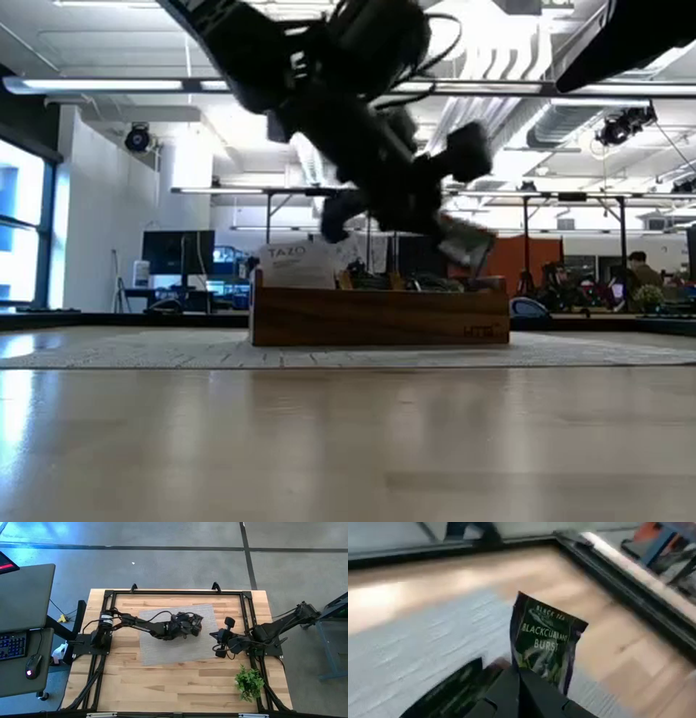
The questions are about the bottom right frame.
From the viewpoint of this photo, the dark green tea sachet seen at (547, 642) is 0.122 m away.
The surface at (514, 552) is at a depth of 0.419 m.
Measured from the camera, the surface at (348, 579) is 0.254 m away.
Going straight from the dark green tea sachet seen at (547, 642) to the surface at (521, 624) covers 0.016 m.
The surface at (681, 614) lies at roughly 0.416 m from the camera.
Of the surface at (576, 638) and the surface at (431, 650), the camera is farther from the surface at (431, 650).
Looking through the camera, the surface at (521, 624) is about 0.117 m away.
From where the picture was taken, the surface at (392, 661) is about 0.205 m away.
